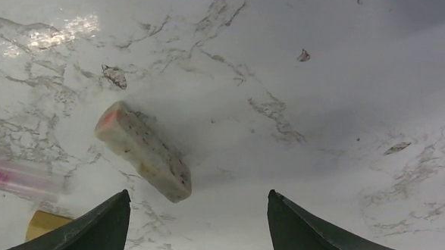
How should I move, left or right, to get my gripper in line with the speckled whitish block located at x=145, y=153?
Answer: left
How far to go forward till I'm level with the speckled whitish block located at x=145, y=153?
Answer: 0.7 cm
